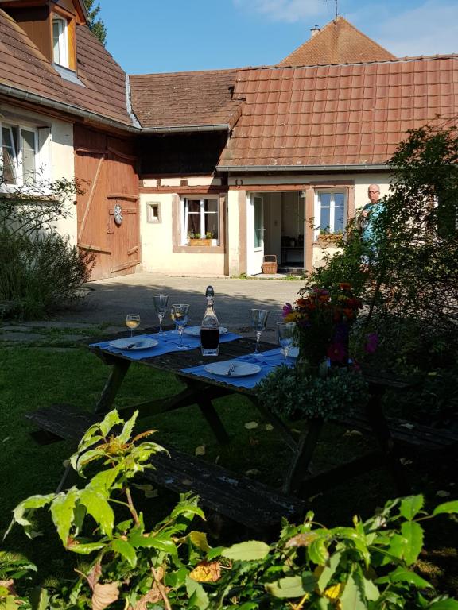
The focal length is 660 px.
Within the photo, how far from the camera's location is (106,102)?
1503cm

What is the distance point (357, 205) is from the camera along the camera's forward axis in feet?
49.4

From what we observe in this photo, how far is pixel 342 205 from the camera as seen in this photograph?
15.4 metres

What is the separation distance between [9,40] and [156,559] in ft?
42.8

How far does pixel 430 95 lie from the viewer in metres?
15.3

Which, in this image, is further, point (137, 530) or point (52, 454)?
point (52, 454)

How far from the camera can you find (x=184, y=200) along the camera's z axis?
16.4m

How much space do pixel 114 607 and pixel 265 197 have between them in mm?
19447

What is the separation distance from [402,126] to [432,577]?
13.6 metres

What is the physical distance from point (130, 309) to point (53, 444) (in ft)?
19.4

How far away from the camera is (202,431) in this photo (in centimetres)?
469

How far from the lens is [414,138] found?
13.8 feet

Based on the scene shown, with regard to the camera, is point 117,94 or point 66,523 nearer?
point 66,523

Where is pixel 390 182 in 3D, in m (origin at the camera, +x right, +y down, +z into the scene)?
(1.08, -0.82, 4.38)

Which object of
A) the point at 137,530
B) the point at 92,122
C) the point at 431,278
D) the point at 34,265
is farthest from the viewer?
the point at 92,122

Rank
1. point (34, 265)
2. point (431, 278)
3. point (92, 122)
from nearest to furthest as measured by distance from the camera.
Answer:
1. point (431, 278)
2. point (34, 265)
3. point (92, 122)

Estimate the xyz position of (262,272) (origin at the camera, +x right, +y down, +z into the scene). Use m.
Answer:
(0.88, -0.84, 17.08)

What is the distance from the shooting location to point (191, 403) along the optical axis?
13.8ft

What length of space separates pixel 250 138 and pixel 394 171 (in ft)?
38.1

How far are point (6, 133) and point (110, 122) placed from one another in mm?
2837

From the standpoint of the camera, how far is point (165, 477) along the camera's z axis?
2.86m

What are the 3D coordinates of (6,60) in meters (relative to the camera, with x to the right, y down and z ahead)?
(-3.92, -4.31, 11.58)
